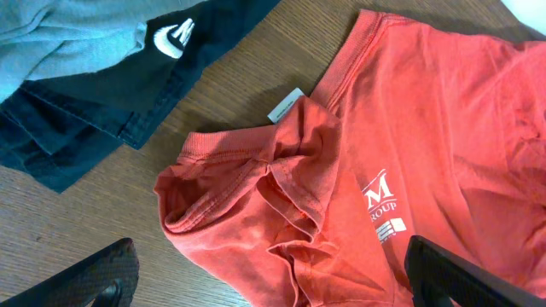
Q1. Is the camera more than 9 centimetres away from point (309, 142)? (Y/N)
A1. Y

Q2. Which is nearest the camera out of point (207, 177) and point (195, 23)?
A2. Point (195, 23)

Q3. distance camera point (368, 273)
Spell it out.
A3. Twenty-five centimetres

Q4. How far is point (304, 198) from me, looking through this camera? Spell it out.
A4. Nineteen centimetres

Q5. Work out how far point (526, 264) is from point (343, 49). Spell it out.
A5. Thirty-five centimetres

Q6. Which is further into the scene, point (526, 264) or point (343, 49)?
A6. Point (526, 264)

